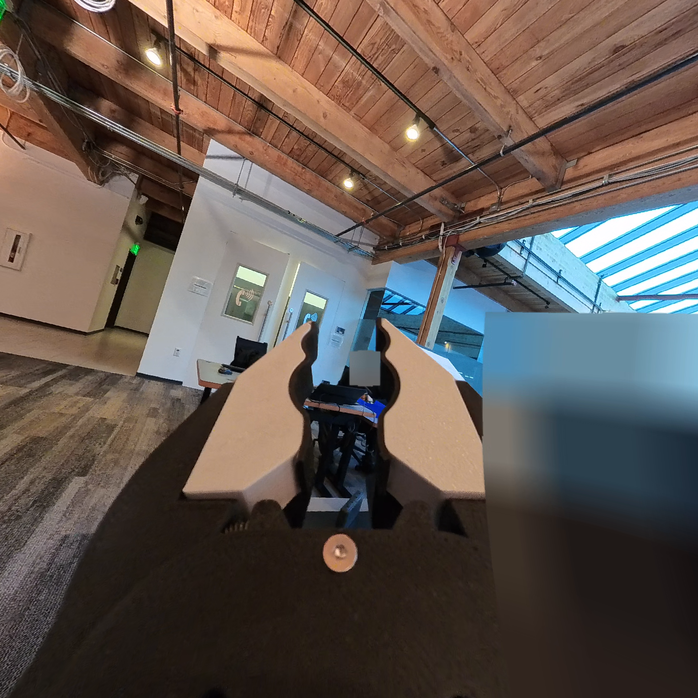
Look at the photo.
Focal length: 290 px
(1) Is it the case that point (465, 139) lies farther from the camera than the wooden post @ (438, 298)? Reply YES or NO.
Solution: NO
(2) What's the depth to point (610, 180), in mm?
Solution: 2344mm
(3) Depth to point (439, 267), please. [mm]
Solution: 3921mm
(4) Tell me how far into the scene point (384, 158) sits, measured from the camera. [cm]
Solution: 319.4cm
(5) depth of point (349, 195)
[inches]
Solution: 173.5in
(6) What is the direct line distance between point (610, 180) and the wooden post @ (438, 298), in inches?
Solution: 73.6in
